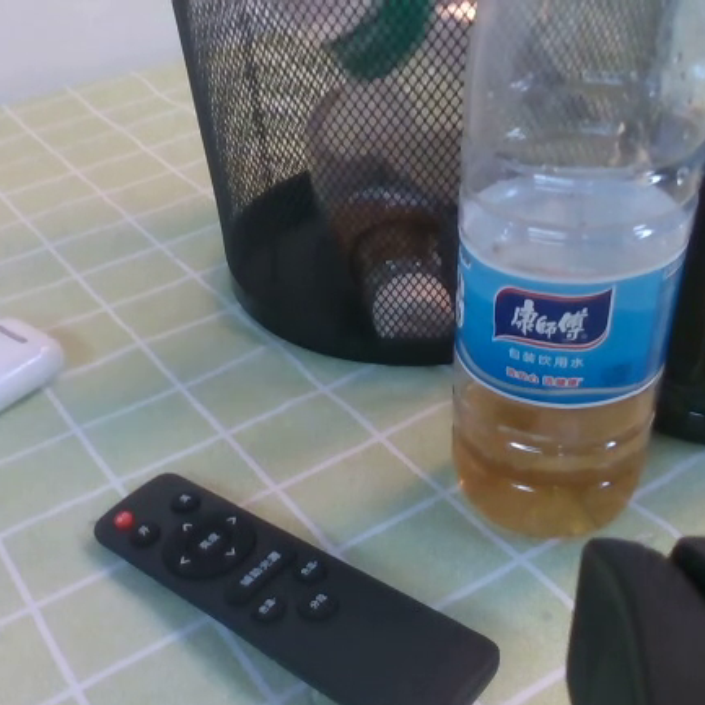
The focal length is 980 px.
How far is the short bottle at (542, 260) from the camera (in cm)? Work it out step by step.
Physical span ~ 6.1 cm
Opposite edges: (459, 254), (681, 272)
Span in the image = sqrt((681 - 459)**2 + (272 - 254)**2) = 223 px
Depth = focal length * physical span / span in the image = 980 * 6.1 / 223 = 26.8 cm
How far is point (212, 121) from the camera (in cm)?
41.6
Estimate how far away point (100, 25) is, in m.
0.731
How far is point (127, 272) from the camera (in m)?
0.510
